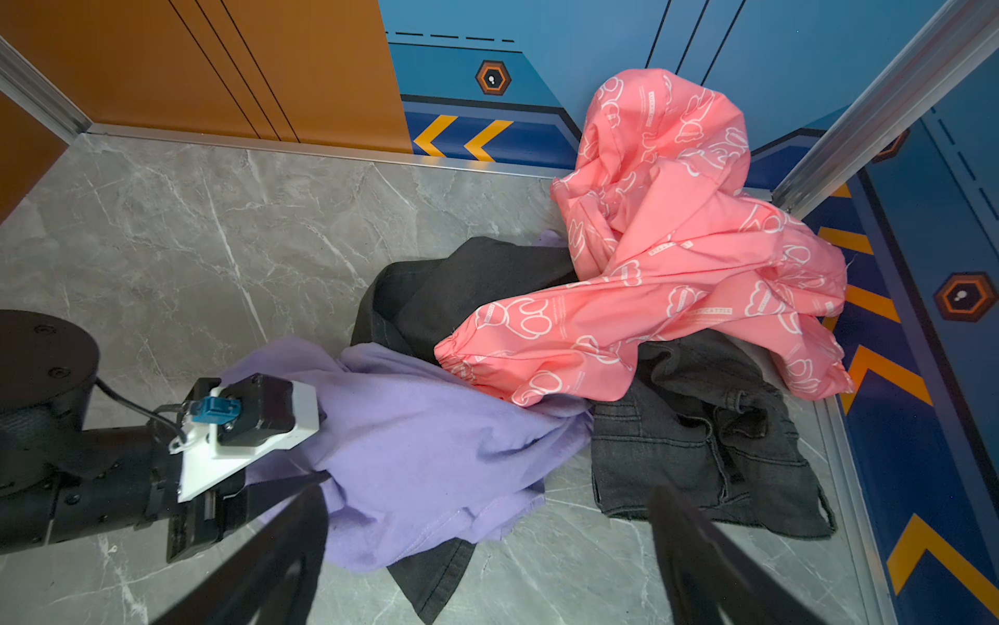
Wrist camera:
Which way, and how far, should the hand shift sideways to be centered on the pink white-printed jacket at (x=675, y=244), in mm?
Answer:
Should be 152 mm right.
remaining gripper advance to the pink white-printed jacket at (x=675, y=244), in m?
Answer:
Something like 0.204 m.
